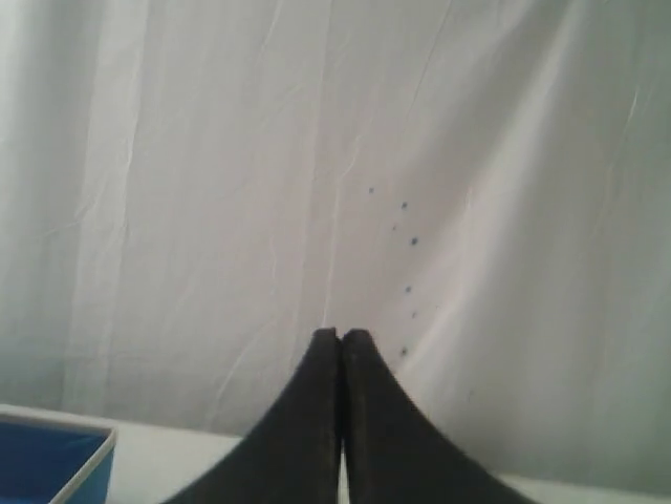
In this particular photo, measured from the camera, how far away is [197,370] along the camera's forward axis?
30.29 inches

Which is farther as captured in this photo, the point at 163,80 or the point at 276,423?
the point at 163,80

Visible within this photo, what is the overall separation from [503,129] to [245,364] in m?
0.512

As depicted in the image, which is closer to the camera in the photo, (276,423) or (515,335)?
(276,423)

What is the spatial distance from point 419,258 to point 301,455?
2.333 feet

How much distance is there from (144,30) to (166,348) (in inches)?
17.85

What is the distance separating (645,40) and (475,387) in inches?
21.83

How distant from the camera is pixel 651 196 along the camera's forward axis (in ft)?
2.474

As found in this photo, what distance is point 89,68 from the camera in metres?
0.731

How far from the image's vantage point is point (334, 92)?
2.431ft

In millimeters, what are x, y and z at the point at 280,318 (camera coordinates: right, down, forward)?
(-81, 134, 771)

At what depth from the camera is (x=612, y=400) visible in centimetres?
78.5

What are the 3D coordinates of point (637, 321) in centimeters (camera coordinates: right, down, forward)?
(44.9, 13.7, 77.2)

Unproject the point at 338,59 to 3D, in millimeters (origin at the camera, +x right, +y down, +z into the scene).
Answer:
(5, -240, 735)

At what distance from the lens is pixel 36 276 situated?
0.751 metres

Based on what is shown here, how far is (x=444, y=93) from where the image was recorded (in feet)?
2.435

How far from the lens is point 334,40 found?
73.2cm

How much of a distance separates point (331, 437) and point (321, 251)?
0.690 metres

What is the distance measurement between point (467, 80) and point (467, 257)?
0.838 ft

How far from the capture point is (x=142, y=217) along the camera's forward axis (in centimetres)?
75.0

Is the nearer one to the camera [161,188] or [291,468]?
[291,468]
